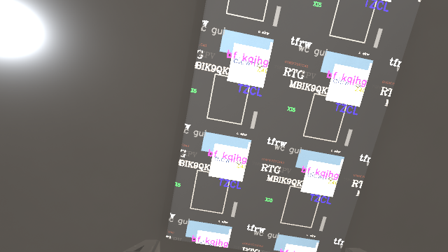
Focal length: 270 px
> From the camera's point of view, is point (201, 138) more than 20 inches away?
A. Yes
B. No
B. No
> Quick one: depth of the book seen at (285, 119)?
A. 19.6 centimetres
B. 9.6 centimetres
A. 19.6 centimetres
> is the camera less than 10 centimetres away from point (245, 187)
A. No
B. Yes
A. No
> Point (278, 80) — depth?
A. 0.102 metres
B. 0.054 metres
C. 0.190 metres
C. 0.190 metres
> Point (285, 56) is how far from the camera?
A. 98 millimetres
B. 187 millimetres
B. 187 millimetres
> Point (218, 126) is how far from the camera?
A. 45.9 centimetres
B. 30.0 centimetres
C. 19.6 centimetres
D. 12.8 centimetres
C. 19.6 centimetres
